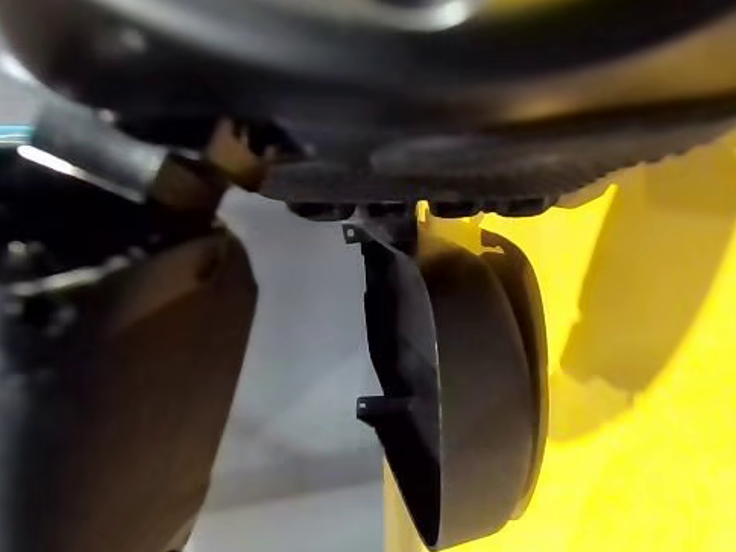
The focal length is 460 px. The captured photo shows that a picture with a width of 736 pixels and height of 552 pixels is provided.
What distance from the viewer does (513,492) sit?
0.450ft

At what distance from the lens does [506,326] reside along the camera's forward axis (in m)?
0.136

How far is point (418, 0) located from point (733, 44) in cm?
3.3

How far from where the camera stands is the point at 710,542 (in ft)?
0.389

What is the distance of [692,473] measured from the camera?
0.407 feet

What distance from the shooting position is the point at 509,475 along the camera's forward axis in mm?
136

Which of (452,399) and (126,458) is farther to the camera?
(452,399)

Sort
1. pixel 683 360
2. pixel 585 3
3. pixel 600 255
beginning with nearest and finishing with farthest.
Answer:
pixel 585 3, pixel 683 360, pixel 600 255

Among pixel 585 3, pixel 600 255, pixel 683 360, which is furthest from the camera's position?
pixel 600 255

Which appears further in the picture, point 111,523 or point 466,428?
point 466,428

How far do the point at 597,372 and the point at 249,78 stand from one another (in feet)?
0.499

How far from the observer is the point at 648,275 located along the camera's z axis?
5.46 inches

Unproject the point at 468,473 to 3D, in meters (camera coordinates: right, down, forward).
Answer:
(0.031, 0.062, 0.135)

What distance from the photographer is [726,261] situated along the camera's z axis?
11.6 centimetres

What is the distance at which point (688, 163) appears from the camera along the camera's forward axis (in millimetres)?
128

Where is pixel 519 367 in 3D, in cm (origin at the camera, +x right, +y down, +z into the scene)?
(4.7, 2.9, 13.6)

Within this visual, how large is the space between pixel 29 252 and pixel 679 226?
149 millimetres

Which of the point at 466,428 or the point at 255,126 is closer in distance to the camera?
the point at 255,126

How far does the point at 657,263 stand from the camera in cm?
13.6

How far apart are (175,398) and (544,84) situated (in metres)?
0.057

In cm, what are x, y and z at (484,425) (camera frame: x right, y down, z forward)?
(3.6, 4.6, 13.3)

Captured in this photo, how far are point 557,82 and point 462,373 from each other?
0.096m
